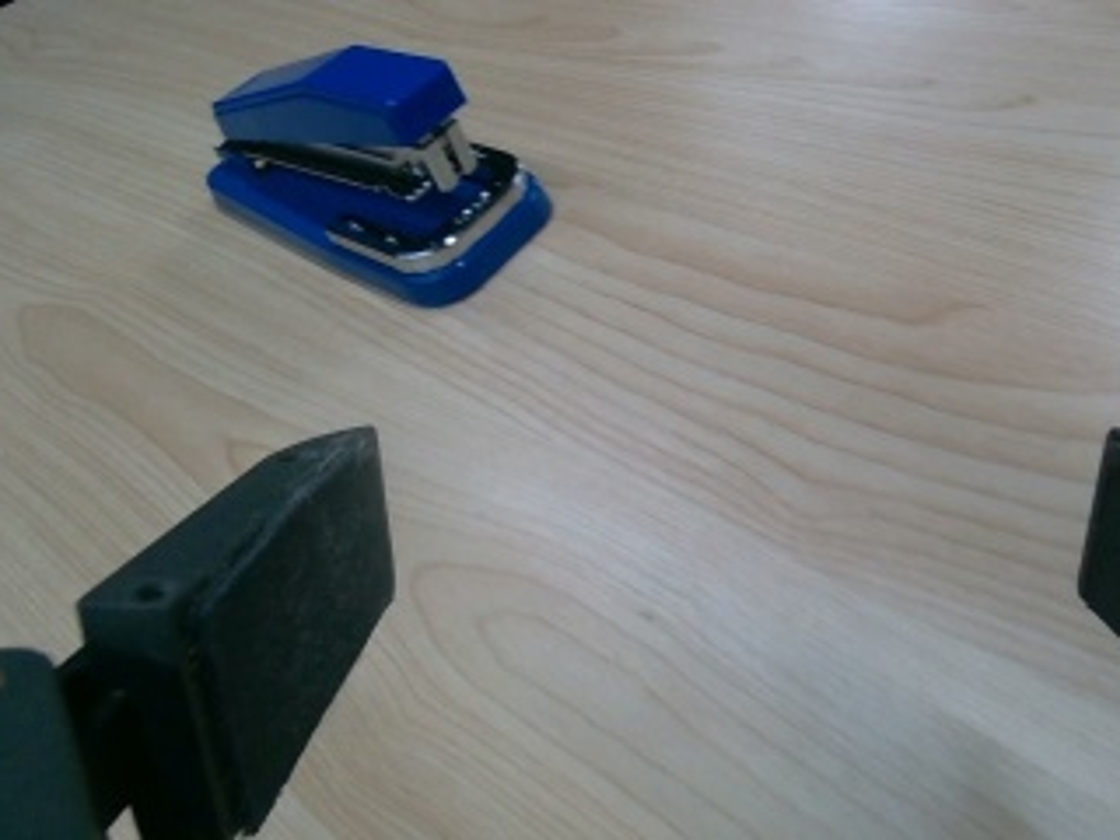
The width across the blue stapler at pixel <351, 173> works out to 4.1 inches.
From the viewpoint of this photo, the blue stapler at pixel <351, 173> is 9.2 inches away.
